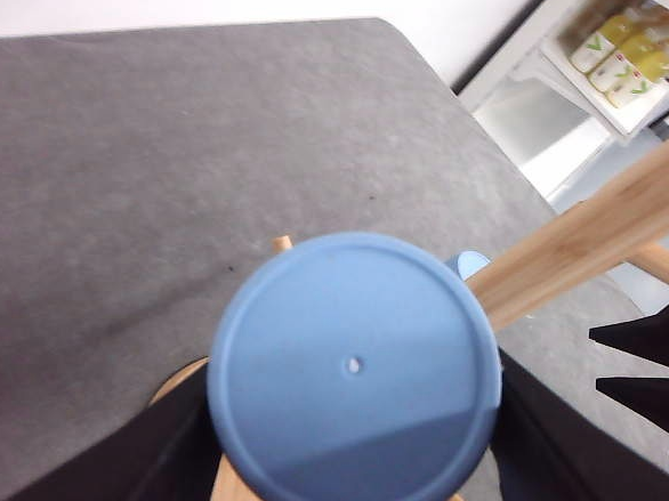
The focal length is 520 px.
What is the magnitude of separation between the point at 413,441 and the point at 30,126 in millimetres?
454

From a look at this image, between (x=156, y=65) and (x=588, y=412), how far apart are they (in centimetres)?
63.1

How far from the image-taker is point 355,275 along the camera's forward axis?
0.353 feet

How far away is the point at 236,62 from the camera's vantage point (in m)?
0.629

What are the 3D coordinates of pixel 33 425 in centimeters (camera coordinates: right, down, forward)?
(-18.5, 10.8, 33.0)

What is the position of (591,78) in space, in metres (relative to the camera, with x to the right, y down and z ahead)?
(0.727, -0.488, 1.441)

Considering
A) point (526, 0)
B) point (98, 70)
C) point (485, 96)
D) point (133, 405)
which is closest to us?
point (133, 405)

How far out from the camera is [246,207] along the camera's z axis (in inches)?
20.19

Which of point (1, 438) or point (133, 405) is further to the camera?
point (133, 405)

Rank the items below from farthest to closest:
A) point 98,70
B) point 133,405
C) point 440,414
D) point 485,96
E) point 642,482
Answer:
point 485,96
point 98,70
point 133,405
point 440,414
point 642,482

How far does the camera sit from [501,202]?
0.785 metres

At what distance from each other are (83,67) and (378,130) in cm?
36.5

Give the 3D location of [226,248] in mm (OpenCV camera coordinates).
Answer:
(-98, -2, 475)

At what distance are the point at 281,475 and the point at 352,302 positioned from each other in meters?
0.035

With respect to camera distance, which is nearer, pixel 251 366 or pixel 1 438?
pixel 251 366

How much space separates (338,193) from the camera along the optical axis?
59.7 cm

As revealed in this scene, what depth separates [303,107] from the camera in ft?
2.133

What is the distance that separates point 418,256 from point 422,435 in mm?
36

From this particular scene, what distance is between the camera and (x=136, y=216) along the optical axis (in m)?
0.445

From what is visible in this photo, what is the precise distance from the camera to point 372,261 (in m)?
0.109

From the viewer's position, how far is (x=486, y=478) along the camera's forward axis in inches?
19.16

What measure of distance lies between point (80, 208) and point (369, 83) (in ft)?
1.569

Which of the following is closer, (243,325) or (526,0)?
(243,325)
